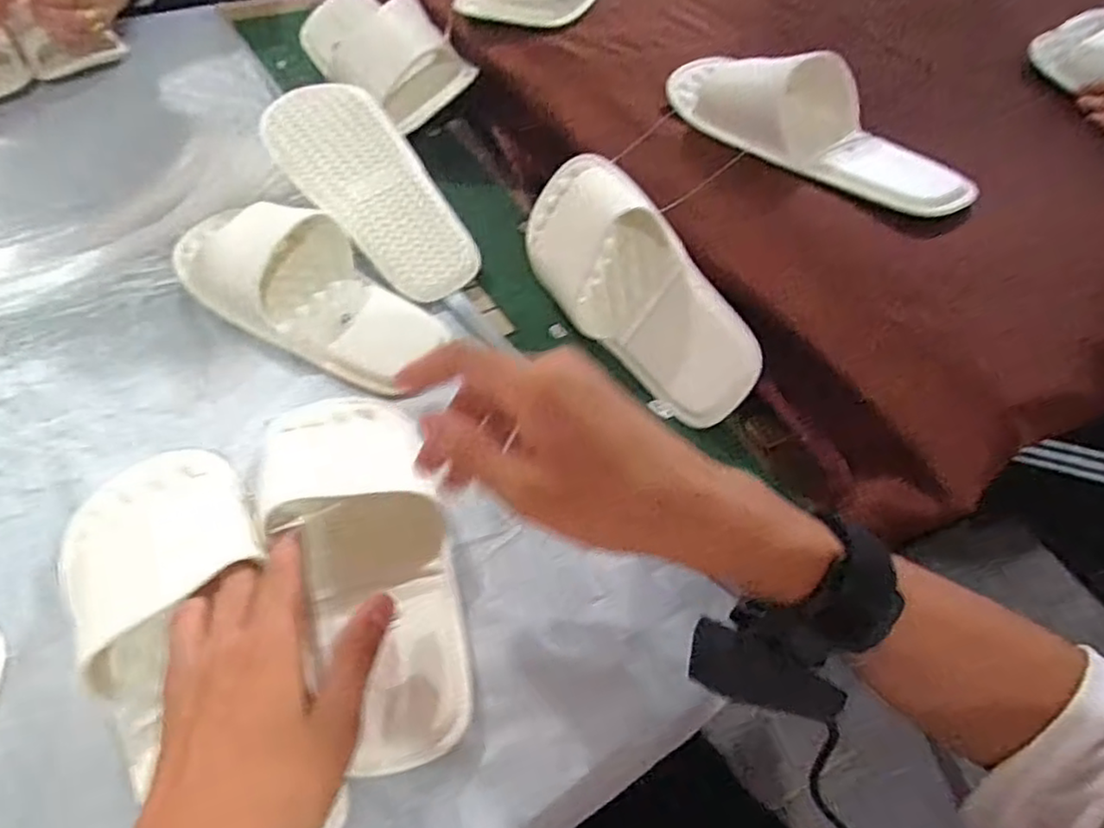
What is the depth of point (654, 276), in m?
0.46
